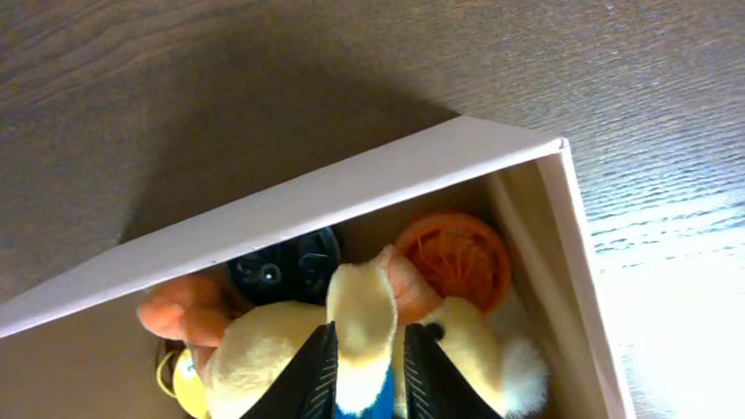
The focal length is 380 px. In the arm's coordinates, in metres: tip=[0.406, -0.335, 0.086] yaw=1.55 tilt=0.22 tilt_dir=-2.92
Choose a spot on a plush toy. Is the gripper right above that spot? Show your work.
Plush toy: at (361, 314)
Spot straight below the gripper: (372, 326)
Offset right in the image ≈ -0.003 m
Offset up in the image ≈ 0.002 m
Image right, in the arm's axes = (cos(yaw), sin(yaw)) = (cos(1.55), sin(1.55)) = (0.021, 1.000)
Image up, in the arm's axes = (-sin(yaw), cos(yaw)) = (-1.000, 0.021)
Move = offset right × image right + offset up × image up = -0.003 × (0.021, 1.000) + 0.002 × (-1.000, 0.021) = (-0.002, -0.003) m
Goal = tip + move = (0.406, -0.335) + (-0.002, -0.003) = (0.404, -0.338) m
Distance to move = √((-0.002)² + (-0.003)²) = 0.004 m
Lined up (within 0.02 m)? 0.004 < 0.02, so yes
